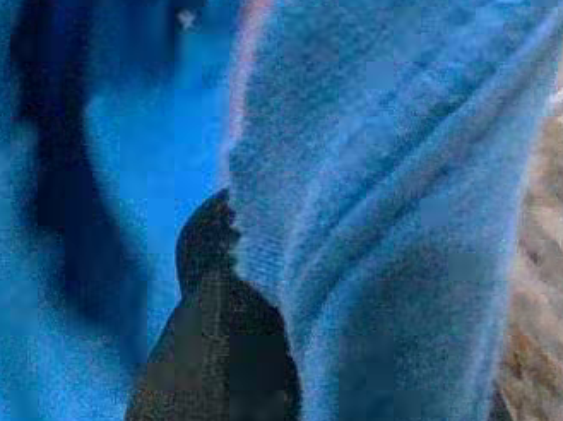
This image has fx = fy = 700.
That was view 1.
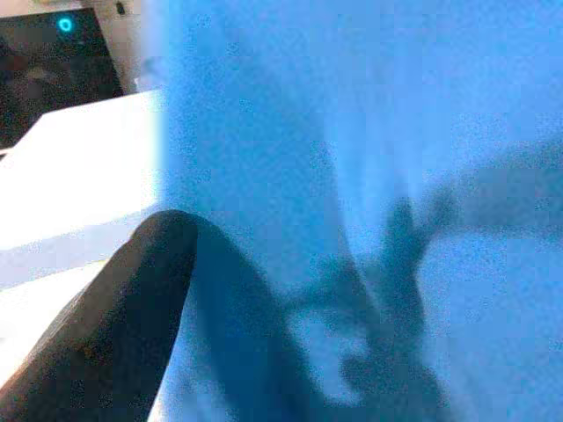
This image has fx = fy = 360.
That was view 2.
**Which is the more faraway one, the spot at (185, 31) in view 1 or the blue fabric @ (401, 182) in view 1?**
The spot at (185, 31) in view 1.

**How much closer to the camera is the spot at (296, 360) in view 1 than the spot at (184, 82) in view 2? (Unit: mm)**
29 millimeters.

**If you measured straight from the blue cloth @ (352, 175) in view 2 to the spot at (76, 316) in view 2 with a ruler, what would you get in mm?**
74 millimeters.

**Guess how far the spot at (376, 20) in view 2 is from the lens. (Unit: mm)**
91 millimeters.

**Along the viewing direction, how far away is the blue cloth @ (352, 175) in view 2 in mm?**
102 millimeters.

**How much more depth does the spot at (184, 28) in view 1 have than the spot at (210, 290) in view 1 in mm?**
118 millimeters.

